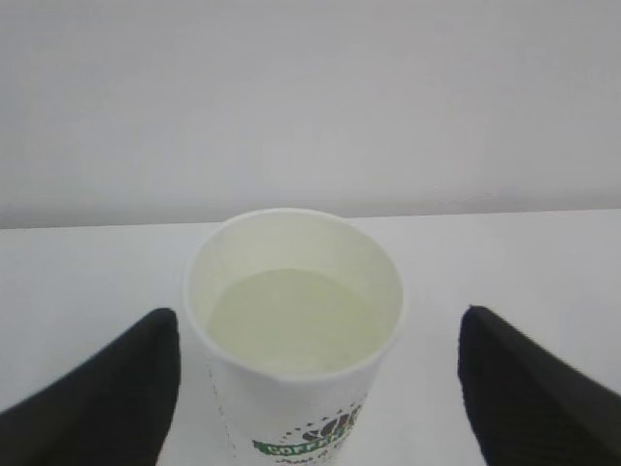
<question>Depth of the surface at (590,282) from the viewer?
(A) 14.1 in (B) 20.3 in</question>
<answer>(A) 14.1 in</answer>
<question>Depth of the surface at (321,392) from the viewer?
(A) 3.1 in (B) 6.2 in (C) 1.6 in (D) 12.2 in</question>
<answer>(B) 6.2 in</answer>
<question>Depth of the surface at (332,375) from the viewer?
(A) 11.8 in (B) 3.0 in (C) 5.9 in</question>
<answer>(C) 5.9 in</answer>
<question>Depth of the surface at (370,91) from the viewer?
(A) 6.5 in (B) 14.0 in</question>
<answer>(B) 14.0 in</answer>
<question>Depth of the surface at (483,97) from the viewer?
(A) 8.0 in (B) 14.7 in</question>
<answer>(B) 14.7 in</answer>
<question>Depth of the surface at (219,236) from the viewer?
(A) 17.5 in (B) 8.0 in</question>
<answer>(B) 8.0 in</answer>
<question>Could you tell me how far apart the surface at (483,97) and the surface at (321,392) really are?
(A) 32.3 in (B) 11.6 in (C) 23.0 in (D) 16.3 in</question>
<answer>(B) 11.6 in</answer>
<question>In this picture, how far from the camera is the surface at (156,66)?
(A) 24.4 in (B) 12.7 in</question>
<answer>(B) 12.7 in</answer>
